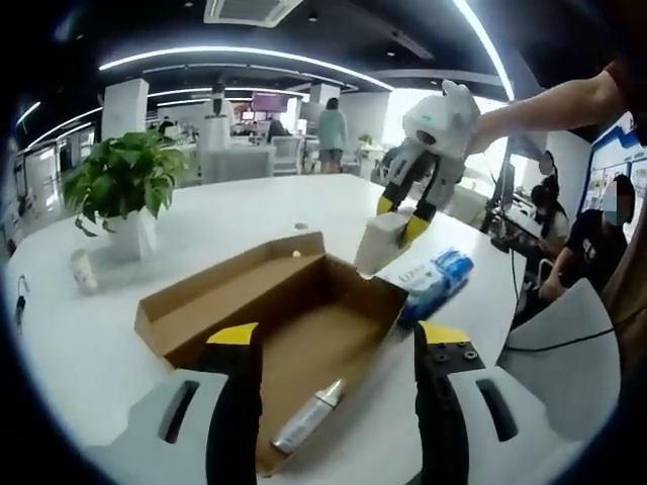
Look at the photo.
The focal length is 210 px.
(1) Determine the distance from the small spray bottle near (308, 415) to the blue-and-white pack near (437, 282). Roughly is fine.
Solution: 1 ft.
(2) Range to the blue-and-white pack near (437, 282)? Roughly is fine.
Solution: 1 ft.
